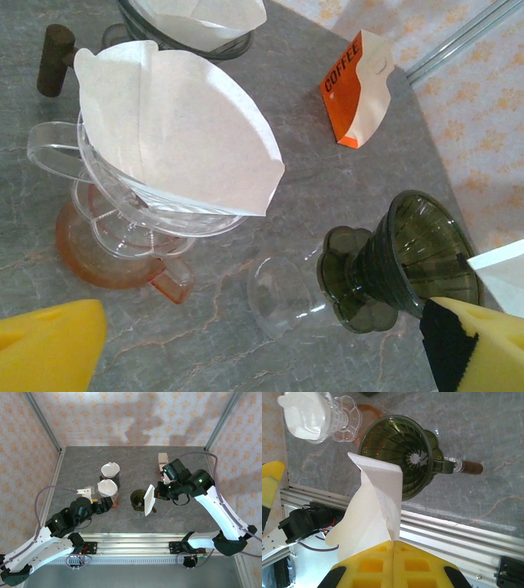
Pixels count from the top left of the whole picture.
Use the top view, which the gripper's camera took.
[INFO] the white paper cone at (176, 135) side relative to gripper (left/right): Left
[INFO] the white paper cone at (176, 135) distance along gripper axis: 8.9 centimetres
